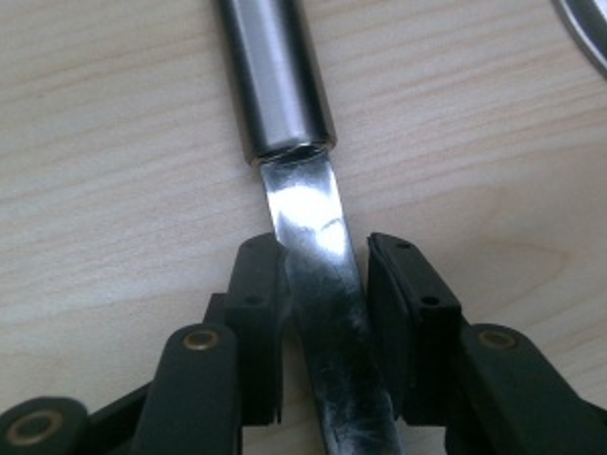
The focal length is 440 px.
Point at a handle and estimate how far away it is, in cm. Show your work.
Pixel: (276, 81)
Endpoints: (232, 85), (317, 67)
Size in pixels = √((317 - 232)² + (85 - 67)²) = 87 px
Physical size ≈ 2.1 cm
Depth = focal length · physical size / size in pixels = 440 · 2.1 / 87 = 10.6 cm
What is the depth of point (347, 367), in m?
0.091
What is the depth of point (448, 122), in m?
0.119
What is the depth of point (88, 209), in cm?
11.5
